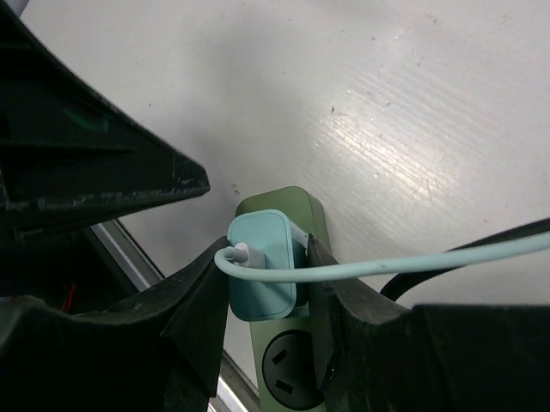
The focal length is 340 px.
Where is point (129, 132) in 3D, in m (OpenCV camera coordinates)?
(-0.065, -0.030, 0.142)

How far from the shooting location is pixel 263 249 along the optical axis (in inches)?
5.18

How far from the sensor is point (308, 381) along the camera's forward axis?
0.147 meters

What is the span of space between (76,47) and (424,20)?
12.64 inches

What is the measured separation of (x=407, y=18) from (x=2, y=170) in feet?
0.709

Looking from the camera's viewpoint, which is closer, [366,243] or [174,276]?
[174,276]

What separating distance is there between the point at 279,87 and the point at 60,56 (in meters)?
0.261

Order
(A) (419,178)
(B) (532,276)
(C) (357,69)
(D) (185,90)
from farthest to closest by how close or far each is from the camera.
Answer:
(D) (185,90) → (C) (357,69) → (A) (419,178) → (B) (532,276)

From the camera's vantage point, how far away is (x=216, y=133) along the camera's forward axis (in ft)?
0.803

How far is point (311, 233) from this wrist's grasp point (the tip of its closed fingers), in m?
0.032

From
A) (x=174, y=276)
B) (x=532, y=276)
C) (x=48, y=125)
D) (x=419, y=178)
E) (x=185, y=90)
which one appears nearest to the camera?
(x=174, y=276)

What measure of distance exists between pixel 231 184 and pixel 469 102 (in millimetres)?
151

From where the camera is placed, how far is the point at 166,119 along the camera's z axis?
26.8cm

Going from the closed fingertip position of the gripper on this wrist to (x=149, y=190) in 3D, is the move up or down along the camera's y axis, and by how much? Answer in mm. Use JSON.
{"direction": "up", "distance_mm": 24}

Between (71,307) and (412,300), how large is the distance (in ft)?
0.834

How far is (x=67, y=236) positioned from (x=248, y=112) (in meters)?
0.176

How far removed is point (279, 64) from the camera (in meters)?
0.233

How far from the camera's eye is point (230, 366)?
21.2cm

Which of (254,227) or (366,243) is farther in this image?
(366,243)

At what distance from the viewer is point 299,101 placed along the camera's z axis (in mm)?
222

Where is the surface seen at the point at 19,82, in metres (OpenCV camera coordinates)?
(-0.096, -0.044, 0.122)

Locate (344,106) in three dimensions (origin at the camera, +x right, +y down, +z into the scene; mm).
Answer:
(38, -61, 209)

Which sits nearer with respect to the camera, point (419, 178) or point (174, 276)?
point (174, 276)

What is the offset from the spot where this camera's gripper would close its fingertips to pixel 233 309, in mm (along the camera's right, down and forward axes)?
(-13, 21, -23)

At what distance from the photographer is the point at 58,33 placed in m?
0.349

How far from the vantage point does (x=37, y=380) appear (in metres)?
0.036

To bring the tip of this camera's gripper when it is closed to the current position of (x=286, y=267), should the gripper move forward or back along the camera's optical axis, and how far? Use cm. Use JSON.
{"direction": "back", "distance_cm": 2.3}
